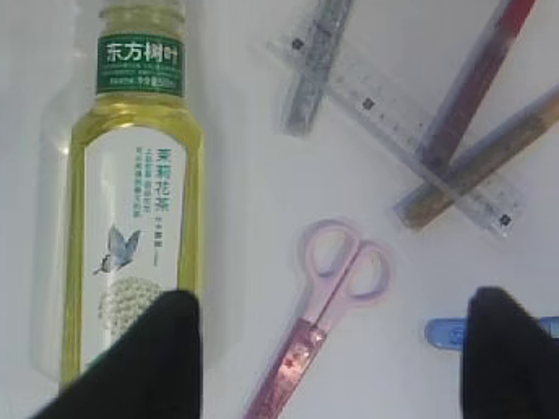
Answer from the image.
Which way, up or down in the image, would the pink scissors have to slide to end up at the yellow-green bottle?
Up
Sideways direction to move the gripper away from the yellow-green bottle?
Right
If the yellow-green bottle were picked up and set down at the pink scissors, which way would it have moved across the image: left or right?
Right
